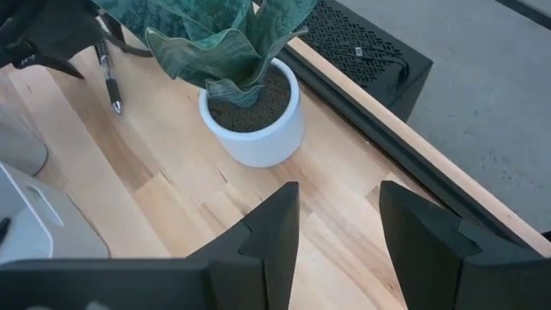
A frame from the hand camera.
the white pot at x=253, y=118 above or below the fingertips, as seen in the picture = above
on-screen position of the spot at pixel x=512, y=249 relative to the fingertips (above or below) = below
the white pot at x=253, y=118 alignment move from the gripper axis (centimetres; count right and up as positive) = [-6.3, -2.9]
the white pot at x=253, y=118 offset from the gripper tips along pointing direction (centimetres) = 18.3
